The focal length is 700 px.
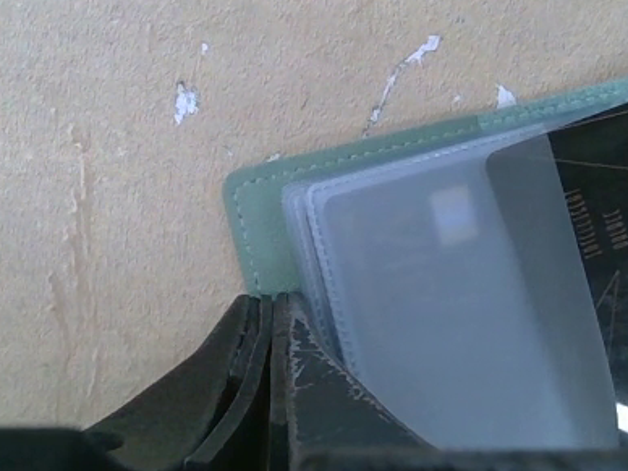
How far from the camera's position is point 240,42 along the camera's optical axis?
0.15 m

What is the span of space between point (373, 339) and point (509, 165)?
0.157 ft

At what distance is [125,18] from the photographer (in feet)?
0.49

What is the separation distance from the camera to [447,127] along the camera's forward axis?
154 mm

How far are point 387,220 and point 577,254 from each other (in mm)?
40

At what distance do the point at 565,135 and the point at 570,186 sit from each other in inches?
0.43

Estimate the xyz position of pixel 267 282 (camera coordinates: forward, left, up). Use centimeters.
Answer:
(15.5, 1.0, -1.0)

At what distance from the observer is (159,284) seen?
0.504 ft

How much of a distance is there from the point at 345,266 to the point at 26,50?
0.08 m

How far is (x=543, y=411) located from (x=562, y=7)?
0.09 metres

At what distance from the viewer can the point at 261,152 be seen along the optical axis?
152 mm

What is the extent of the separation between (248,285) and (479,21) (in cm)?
7.8

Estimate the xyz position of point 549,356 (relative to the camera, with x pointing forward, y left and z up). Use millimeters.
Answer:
(151, -51, -26)

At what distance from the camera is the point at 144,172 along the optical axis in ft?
0.50

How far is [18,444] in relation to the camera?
0.108ft

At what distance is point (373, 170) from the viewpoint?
15.2 cm

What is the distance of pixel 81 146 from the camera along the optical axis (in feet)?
0.49

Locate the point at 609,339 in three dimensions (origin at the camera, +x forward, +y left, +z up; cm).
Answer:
(14.7, -6.2, -2.1)
